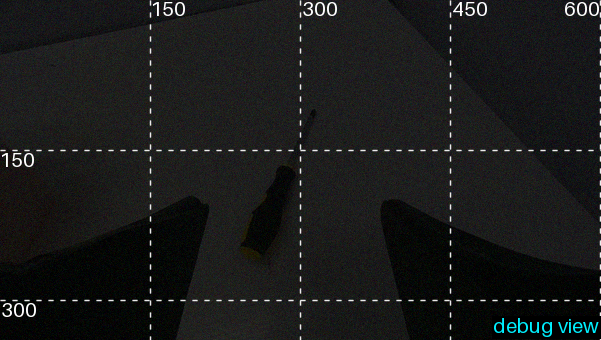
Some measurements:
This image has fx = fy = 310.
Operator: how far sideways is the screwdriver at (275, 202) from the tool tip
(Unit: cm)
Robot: left 1.9
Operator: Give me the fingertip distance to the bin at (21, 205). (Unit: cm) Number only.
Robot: 29.8
